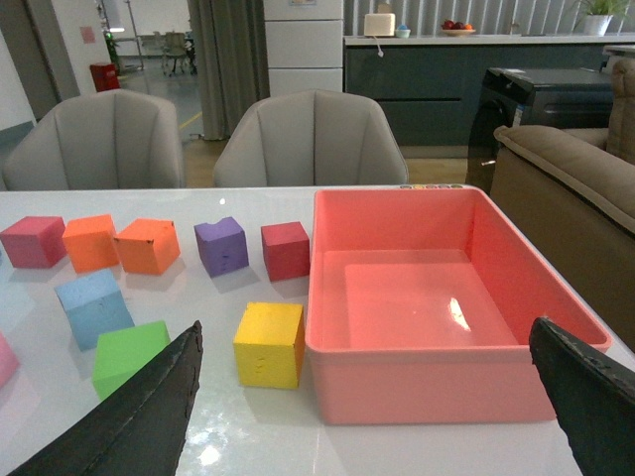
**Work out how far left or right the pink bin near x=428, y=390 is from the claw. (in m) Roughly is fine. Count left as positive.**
-0.08

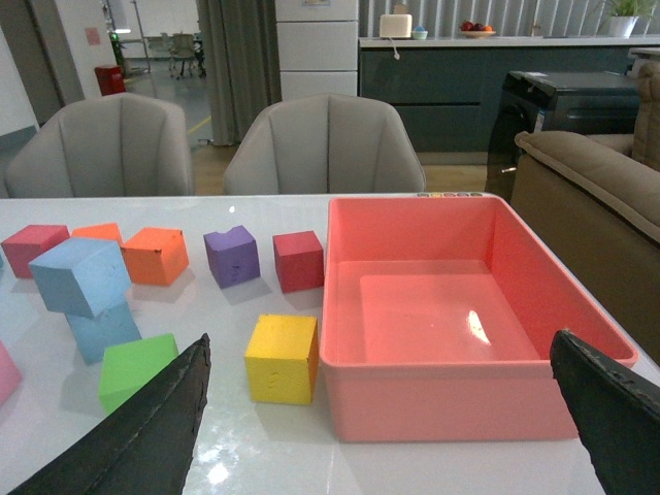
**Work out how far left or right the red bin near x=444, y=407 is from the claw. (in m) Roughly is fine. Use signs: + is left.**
-0.09

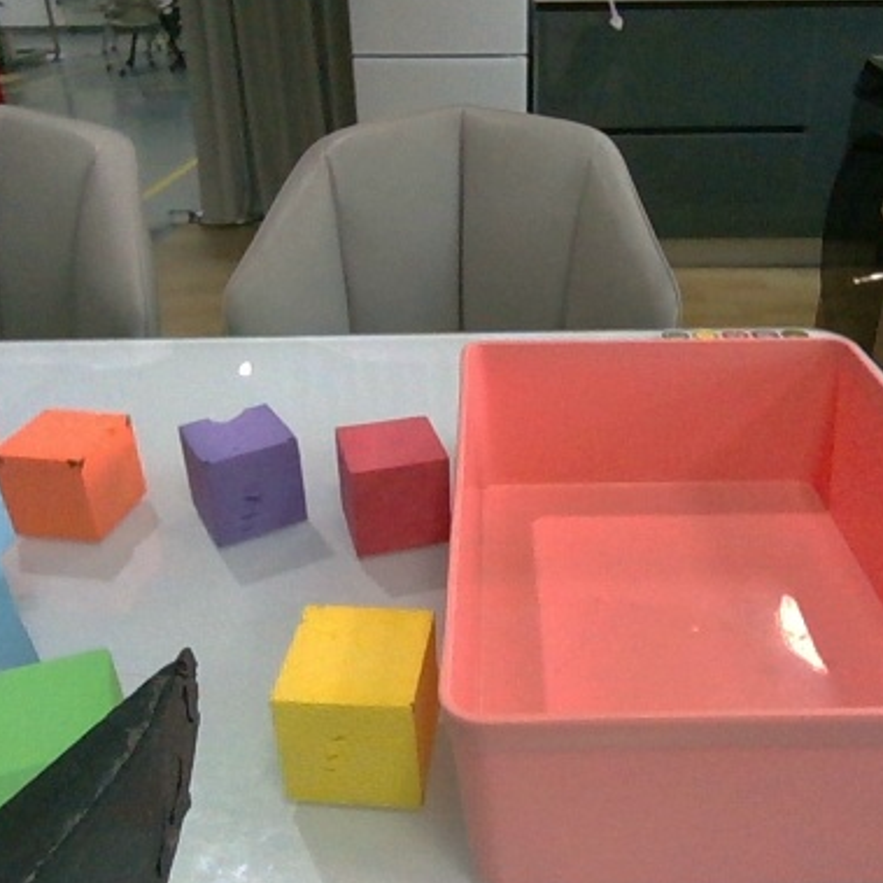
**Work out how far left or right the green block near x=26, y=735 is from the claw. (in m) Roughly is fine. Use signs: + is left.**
0.18

